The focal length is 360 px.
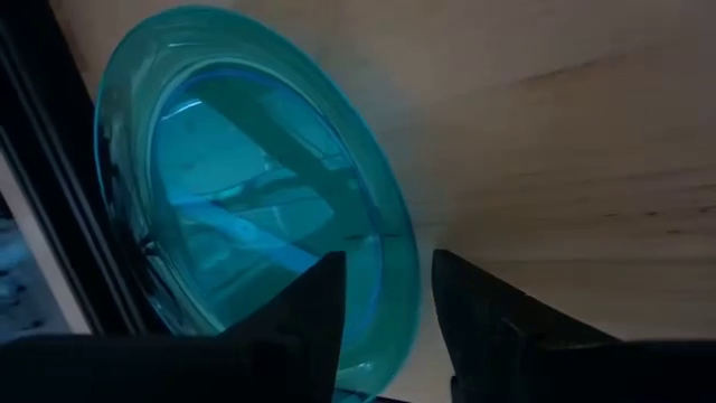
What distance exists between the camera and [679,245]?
82 mm

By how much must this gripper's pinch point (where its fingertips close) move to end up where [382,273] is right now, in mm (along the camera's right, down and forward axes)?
(-2, 6, 22)

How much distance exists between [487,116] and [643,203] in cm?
4.1

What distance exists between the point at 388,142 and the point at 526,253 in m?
0.051

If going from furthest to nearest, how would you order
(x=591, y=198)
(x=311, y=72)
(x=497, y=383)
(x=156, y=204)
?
(x=156, y=204) > (x=311, y=72) > (x=591, y=198) > (x=497, y=383)

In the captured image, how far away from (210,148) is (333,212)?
2.48 inches

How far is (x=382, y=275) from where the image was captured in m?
0.132

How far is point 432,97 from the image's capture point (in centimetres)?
9.9

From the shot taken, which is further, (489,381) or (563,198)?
(563,198)

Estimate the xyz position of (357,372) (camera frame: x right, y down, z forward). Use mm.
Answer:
(-1, 69, 149)

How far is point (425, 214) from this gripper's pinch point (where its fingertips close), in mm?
19

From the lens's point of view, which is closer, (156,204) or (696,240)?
(696,240)

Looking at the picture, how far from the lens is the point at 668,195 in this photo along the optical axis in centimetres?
8.0

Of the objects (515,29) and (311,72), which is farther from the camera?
(311,72)

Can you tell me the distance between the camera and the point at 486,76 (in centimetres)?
9.0

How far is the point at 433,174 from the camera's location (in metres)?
0.106

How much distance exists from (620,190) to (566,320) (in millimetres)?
39

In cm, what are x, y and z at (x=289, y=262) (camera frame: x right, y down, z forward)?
(-3.0, 2.4, 15.0)

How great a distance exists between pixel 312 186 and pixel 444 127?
0.184ft

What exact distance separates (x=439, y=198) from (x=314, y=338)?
6.0 cm

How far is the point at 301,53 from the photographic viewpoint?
0.115m

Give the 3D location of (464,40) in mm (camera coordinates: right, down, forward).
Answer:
(26, -41, 90)

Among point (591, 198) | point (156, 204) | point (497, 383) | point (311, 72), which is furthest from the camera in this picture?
point (156, 204)

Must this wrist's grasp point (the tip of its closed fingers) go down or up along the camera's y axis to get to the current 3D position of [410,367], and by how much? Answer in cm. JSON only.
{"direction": "down", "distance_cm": 4.4}

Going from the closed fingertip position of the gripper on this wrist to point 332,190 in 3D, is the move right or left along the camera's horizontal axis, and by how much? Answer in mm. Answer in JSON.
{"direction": "left", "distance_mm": 20}

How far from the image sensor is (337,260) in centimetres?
9.5

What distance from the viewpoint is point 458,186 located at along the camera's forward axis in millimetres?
104
